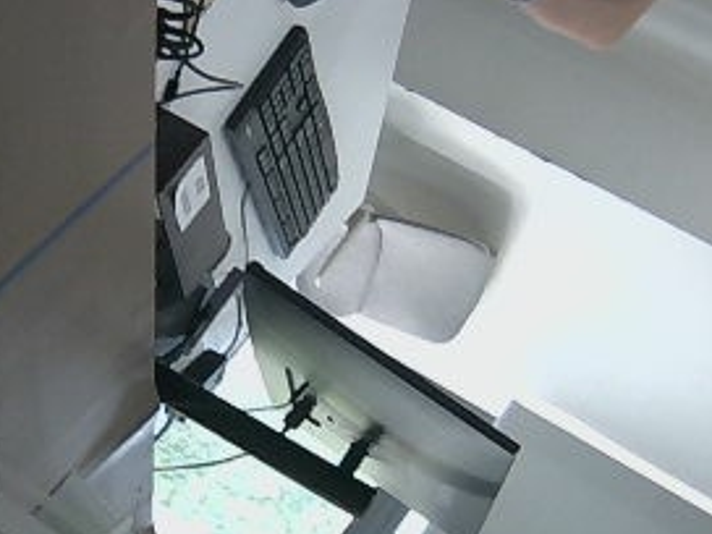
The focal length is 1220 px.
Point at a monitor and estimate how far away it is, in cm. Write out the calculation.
Position in the image: (365, 409)
Edge pixels: (249, 334), (496, 497)
Size in the image = sqrt((496 - 249)^2 + (497 - 334)^2) = 296 px
Actual size: about 31.3 cm
Distance from the camera = focal length * actual size / size in the image = 1220 * 31.3 / 296 = 129.0 cm
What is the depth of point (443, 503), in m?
1.400
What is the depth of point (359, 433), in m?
1.365
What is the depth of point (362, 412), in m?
1.286
